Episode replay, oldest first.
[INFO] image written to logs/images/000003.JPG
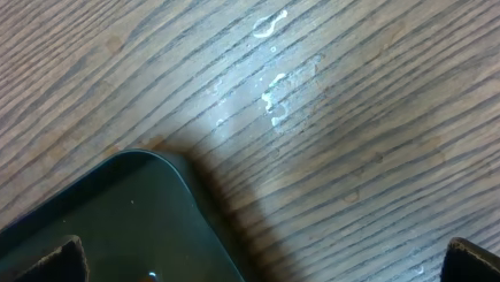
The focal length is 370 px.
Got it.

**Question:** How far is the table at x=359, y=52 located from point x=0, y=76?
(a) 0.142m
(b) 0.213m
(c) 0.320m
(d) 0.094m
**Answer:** b

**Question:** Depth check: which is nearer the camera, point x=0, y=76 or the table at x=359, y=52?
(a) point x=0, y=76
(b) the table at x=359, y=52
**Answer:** b

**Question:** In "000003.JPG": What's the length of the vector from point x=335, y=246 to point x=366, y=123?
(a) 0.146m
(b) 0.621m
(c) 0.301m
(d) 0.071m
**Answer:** d

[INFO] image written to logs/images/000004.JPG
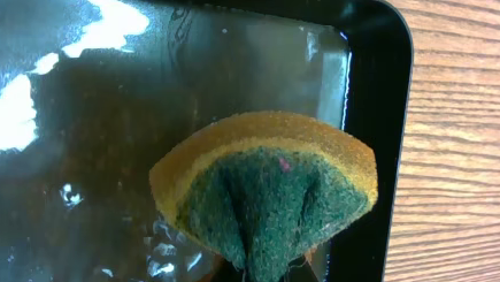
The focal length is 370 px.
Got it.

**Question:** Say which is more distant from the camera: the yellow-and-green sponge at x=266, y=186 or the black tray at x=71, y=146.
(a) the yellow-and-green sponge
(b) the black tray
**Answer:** b

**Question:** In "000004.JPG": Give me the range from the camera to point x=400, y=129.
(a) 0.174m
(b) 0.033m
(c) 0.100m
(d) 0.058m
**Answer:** a

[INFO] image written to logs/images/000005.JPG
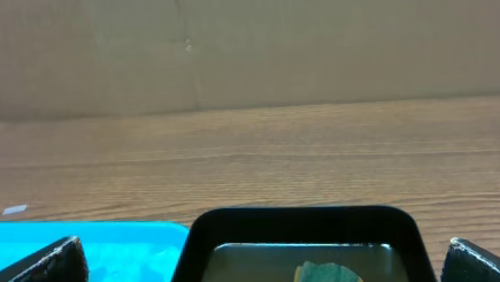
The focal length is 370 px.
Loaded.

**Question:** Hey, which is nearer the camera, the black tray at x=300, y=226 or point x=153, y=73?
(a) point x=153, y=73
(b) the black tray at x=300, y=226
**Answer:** b

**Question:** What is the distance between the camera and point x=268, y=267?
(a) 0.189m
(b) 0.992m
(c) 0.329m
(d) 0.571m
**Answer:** c

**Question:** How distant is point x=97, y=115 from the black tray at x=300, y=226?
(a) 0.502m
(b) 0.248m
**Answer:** a

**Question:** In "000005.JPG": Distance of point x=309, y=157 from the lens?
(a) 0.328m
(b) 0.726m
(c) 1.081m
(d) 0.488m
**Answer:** d

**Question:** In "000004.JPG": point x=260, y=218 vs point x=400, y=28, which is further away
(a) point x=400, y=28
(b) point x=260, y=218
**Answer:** a

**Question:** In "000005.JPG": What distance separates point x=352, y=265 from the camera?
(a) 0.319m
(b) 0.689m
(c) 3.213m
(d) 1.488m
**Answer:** a

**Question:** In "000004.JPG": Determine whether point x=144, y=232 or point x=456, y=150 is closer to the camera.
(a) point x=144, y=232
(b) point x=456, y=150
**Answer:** a

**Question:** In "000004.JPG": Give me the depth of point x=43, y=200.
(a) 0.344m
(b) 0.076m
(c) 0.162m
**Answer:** c

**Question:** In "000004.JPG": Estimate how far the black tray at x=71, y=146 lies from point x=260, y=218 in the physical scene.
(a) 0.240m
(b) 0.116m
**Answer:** b

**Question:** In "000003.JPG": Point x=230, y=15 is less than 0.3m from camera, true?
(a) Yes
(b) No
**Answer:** a

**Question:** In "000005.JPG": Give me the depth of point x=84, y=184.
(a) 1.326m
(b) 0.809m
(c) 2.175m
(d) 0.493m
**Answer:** d

